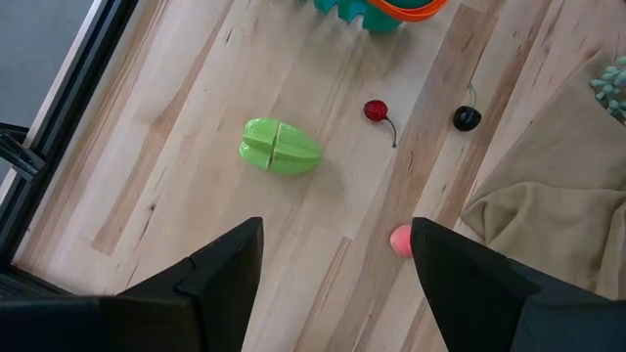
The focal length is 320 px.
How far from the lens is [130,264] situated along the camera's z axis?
0.33 meters

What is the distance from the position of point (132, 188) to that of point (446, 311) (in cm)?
33.5

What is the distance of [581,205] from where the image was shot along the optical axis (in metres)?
0.31

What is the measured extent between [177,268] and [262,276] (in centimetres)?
27.0

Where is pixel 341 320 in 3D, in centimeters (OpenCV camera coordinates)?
(2.7, 14.5, 32.2)

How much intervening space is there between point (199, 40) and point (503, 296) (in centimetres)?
36.1

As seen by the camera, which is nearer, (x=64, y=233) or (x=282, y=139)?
(x=282, y=139)

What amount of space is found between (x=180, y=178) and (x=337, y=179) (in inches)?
6.47

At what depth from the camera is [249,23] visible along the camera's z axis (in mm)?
336

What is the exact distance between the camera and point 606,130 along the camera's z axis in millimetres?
322

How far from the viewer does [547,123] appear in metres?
0.33

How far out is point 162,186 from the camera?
1.082ft

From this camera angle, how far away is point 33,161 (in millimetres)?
318

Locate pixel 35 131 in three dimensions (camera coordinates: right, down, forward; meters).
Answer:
(-0.290, -0.049, 0.324)

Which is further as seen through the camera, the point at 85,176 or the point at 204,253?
the point at 85,176

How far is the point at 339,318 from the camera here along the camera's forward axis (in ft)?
1.06

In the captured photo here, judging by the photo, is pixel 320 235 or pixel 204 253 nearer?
pixel 204 253
